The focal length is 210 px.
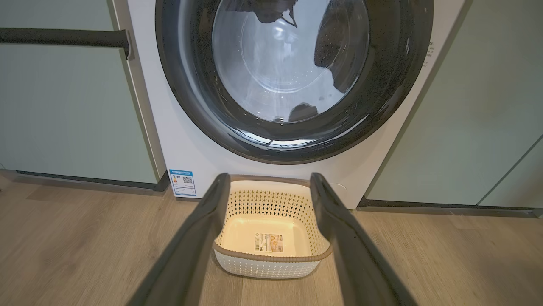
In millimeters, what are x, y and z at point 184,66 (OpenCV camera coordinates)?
(-162, -152, 384)

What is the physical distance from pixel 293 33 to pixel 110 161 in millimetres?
579

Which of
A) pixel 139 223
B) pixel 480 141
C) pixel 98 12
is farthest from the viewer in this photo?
pixel 139 223

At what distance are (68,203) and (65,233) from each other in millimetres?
124

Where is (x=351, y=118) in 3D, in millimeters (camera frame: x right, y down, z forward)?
(171, -62, 437)

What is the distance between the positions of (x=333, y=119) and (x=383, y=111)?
0.319 ft

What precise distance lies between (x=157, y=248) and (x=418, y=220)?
82.9cm

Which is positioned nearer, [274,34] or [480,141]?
[274,34]

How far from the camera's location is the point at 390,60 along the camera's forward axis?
366 millimetres

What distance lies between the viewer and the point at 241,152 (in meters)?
0.487

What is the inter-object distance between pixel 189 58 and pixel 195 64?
0.014 metres

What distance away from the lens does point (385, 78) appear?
0.385 metres

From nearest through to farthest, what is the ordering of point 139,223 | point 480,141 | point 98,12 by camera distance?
point 98,12 < point 480,141 < point 139,223

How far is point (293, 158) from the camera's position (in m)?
0.490

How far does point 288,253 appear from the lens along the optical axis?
555mm

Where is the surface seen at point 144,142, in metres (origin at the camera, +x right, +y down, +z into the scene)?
(-0.325, -0.014, 0.526)

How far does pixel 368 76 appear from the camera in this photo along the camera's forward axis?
39.4 centimetres

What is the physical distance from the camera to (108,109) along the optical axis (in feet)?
1.533

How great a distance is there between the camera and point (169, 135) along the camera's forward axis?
0.510 meters

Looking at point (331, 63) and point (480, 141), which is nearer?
point (331, 63)

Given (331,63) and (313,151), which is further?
(313,151)

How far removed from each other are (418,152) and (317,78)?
34.0cm

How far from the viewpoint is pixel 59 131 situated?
50.4 centimetres
